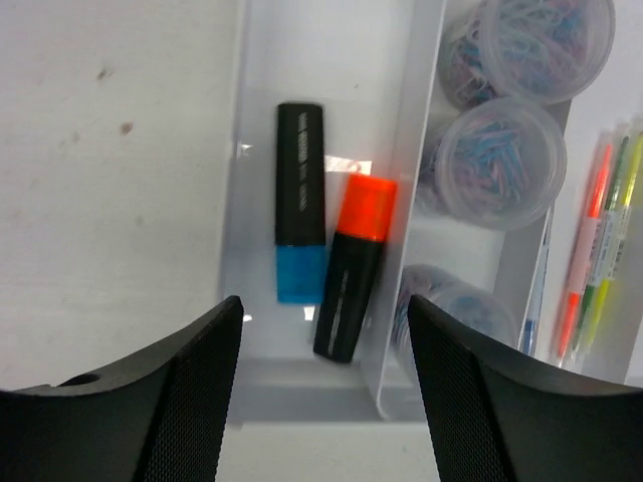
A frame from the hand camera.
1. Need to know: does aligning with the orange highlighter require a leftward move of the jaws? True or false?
false
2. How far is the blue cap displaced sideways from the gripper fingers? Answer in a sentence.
Measured sideways from the fingers, the position of the blue cap is 0.015 m left.
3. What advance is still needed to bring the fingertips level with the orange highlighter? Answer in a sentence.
Looking down the gripper's axis, the fingertips are behind the orange highlighter by 0.077 m.
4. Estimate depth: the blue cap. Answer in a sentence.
The blue cap has a depth from the camera of 0.215 m.
